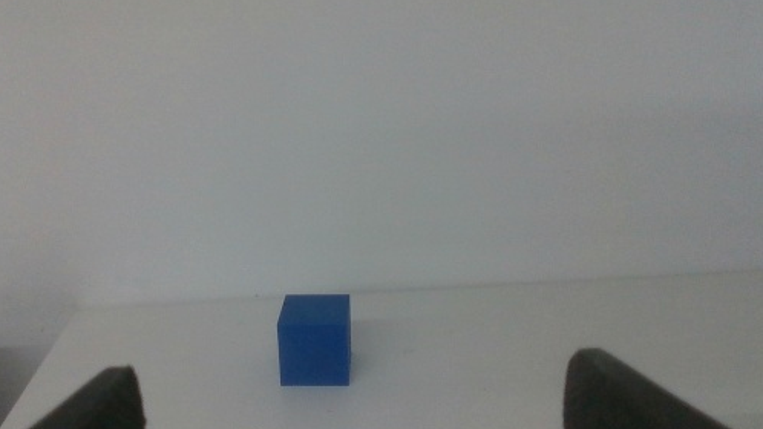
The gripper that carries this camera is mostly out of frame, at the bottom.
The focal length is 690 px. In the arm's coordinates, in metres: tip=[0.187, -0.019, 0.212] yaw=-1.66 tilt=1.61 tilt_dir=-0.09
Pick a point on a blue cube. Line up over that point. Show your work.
Blue cube: at (314, 339)
Spot straight below the gripper: below the image
Gap right in the image ≈ -0.022 m
Gap up in the image ≈ 0.347 m
Image right, in the arm's axes = (cos(yaw), sin(yaw)) = (cos(-1.66), sin(-1.66)) = (-0.089, -0.996)
Image up, in the arm's axes = (-sin(yaw), cos(yaw)) = (0.996, -0.089)
Move = gap right × image right + gap up × image up = -0.022 × (-0.089, -0.996) + 0.347 × (0.996, -0.089) = (0.348, -0.009) m
Target = tip + move = (0.187, -0.019) + (0.348, -0.009) = (0.535, -0.028) m
Length of the move = √(0.348² + (-0.009)²) = 0.348 m
Lined up before moving (within 0.02 m)? 0.348 ≥ 0.02, so no
